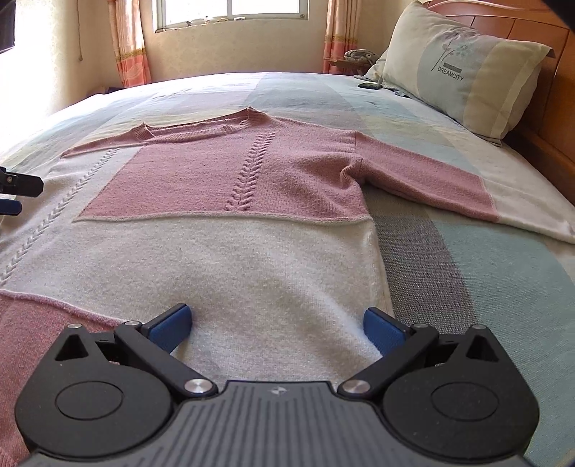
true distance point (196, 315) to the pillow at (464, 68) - 80.1 centimetres.
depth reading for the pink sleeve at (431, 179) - 27.2 centimetres.
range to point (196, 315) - 14.7 centimetres.
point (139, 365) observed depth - 7.0 centimetres.
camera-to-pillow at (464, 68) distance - 45.7 centimetres.
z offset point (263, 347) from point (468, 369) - 7.9 centimetres.
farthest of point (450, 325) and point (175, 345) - Point (450, 325).
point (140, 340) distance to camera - 7.7 centimetres.
